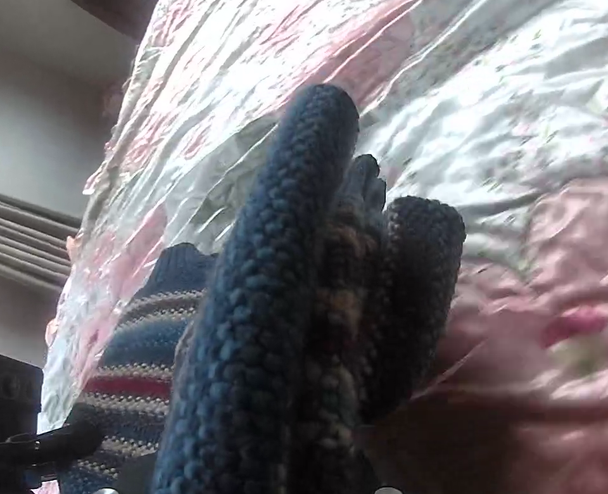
Q1. Depth of the spot at pixel [518, 263] from the viewer?
A: 4.8 cm
B: 9.3 cm
C: 18.0 cm
A1. C

Q2. distance camera the spot at pixel [80, 48]
A: 307.8 cm
B: 585.1 cm
C: 161.9 cm
D: 85.2 cm
A2. C

Q3. How far back from the lens is the spot at pixel [204, 397]?
A: 7.1 cm
B: 12.2 cm
C: 36.1 cm
D: 21.0 cm
A3. A

Q4. Now determine: the spot at pixel [512, 315] or the spot at pixel [256, 133], which is farther from the camera?
A: the spot at pixel [256, 133]
B: the spot at pixel [512, 315]
A4. A

Q5. Does the spot at pixel [45, 286] appear deeper in the image than the spot at pixel [41, 64]?
A: No
B: Yes
A5. A

Q6. What's the distance between the spot at pixel [204, 397] and the spot at pixel [512, 315]?
A: 4.0 cm
B: 31.8 cm
C: 8.0 cm
D: 15.9 cm
A6. D

